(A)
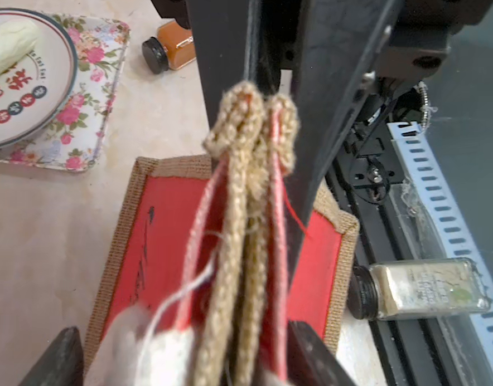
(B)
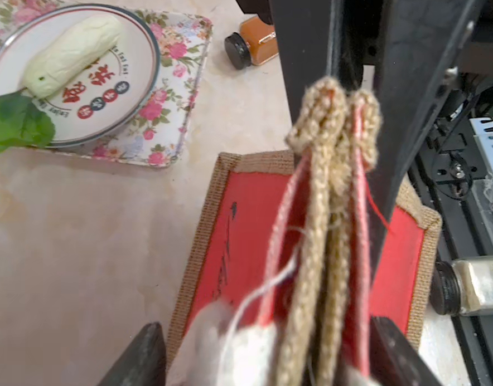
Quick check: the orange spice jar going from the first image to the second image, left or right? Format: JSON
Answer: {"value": "right"}
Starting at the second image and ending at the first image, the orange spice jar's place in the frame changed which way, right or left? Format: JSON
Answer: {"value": "left"}
